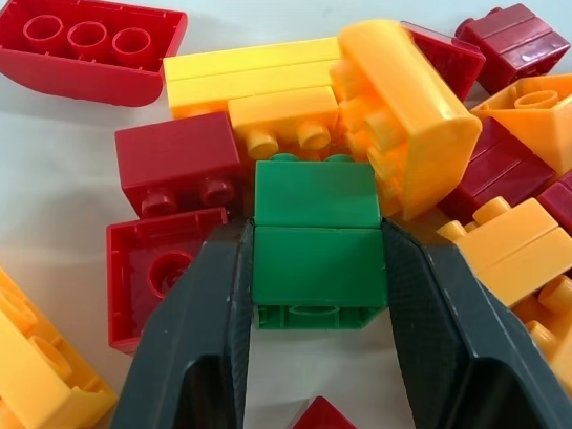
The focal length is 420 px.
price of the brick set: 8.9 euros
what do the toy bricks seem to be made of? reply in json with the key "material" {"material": "plastic"}
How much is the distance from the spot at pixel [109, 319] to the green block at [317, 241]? That's roughly 5.1 cm.
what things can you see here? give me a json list ["toy building bricks", "gripper fingers", "white surface"]
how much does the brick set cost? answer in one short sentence the brick set costs 8.9 euros.
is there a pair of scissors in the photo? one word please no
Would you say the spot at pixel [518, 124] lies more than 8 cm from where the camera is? yes
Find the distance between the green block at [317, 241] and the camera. Depth: 9.3 cm.
